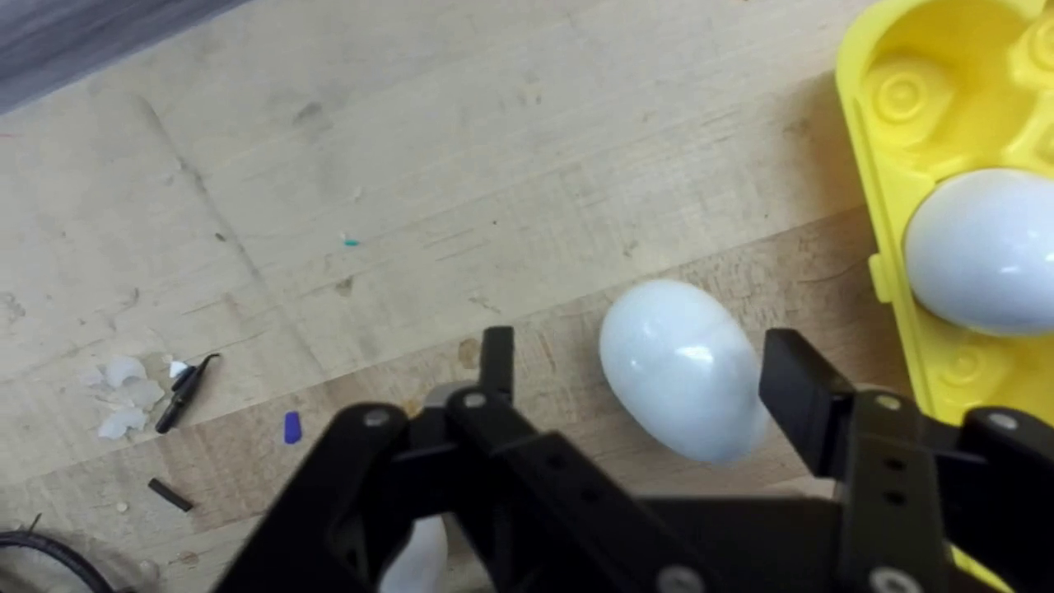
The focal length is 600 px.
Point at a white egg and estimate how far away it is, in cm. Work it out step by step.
Position in the image: (678, 357)
Edges: (626, 293), (746, 452)
Apparent size = √((746 − 626)² + (452 − 293)²) = 199 px
Actual size ≈ 6.1 cm
Depth = focal length × actual size ÷ apparent size = 600 × 6.1 ÷ 199 = 18.4 cm
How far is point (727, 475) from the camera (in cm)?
23.1
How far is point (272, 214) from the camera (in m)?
0.226
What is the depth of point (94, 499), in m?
0.265
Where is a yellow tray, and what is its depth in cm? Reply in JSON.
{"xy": [945, 60], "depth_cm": 18.3}
